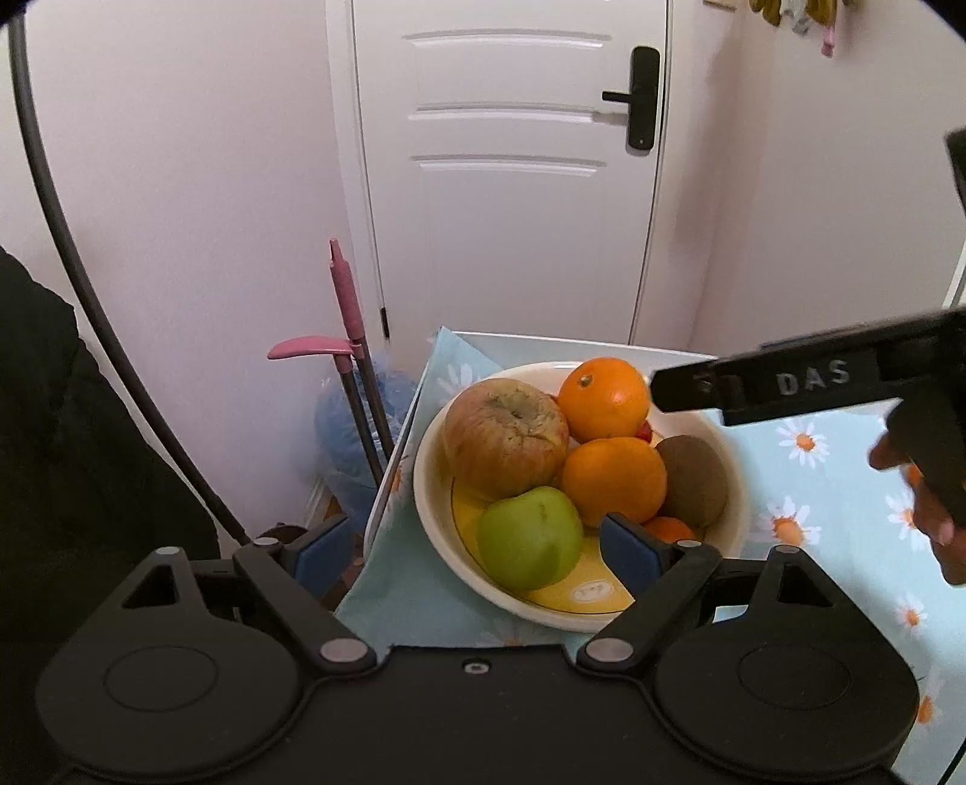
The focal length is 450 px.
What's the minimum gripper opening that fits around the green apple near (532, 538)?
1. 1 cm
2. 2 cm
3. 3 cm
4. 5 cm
4
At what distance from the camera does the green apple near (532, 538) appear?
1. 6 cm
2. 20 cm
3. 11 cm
2
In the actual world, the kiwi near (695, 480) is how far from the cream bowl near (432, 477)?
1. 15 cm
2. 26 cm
1
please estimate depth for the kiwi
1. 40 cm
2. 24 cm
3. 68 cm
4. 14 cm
2
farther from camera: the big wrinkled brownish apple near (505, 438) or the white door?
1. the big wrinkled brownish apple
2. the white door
2
